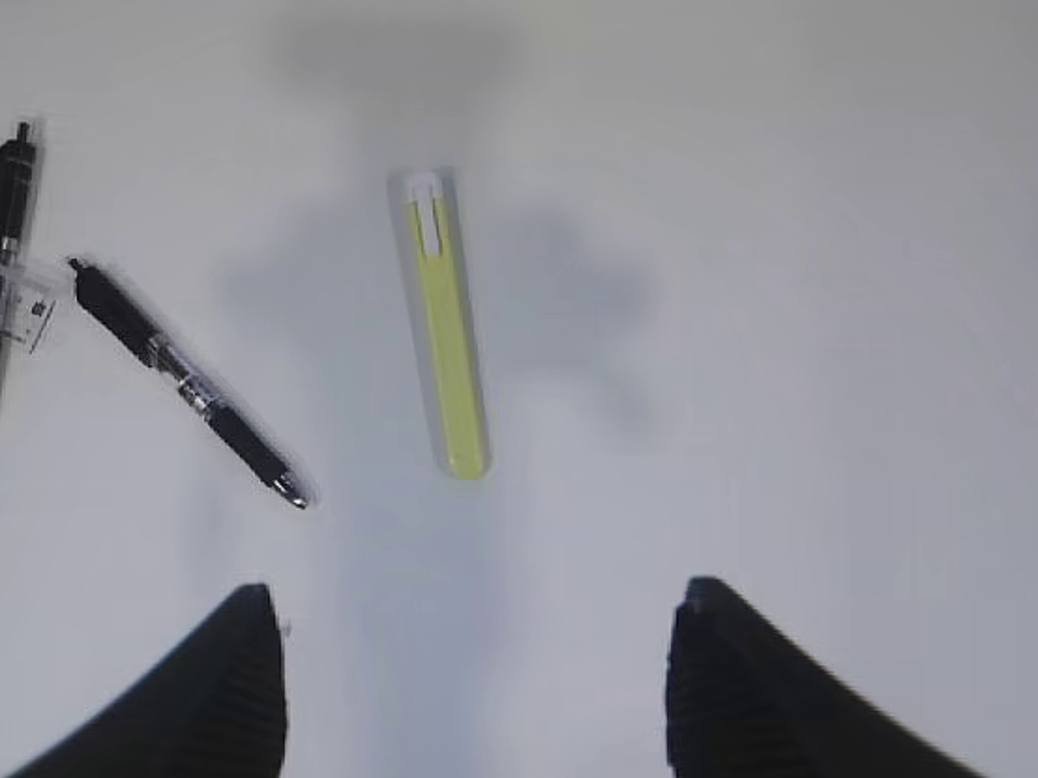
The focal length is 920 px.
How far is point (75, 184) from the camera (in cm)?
40.7
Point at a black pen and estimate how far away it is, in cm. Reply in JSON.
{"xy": [96, 291], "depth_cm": 39.3}
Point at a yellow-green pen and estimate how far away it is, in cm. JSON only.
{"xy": [433, 233], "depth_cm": 37.6}
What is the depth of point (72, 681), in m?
0.393
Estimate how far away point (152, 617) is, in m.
0.391
